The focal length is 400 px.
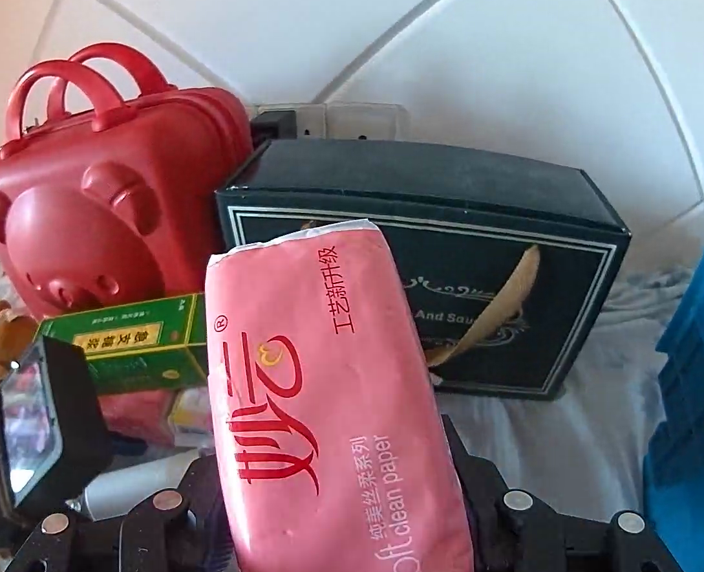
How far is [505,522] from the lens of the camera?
7.0cm

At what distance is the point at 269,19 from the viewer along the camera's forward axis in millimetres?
369

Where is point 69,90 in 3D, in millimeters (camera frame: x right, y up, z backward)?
(-412, 301, -430)

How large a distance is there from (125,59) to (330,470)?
351mm

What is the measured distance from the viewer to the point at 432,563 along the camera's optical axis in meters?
0.064

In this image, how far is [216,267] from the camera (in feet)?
0.337

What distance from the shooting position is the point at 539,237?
22.8 cm

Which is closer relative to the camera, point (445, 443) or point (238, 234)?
point (445, 443)

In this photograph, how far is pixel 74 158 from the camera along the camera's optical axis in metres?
0.229

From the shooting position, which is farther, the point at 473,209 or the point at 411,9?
the point at 411,9

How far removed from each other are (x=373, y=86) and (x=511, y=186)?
0.234 meters

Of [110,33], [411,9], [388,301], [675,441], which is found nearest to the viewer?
[388,301]

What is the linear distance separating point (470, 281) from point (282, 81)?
326 mm

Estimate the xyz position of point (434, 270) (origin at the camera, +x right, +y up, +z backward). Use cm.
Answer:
(5.4, 1.1, -25.6)

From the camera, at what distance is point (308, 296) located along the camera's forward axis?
9.7cm

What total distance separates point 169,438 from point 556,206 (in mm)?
332

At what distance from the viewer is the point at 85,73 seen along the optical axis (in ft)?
0.713

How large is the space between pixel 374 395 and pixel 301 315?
0.084ft

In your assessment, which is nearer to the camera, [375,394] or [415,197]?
[375,394]

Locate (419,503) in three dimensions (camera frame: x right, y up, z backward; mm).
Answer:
(14, -44, -71)

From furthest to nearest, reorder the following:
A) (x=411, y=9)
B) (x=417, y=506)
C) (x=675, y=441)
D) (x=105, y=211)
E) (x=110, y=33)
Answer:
(x=110, y=33), (x=411, y=9), (x=105, y=211), (x=675, y=441), (x=417, y=506)

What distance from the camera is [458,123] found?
42.0 centimetres
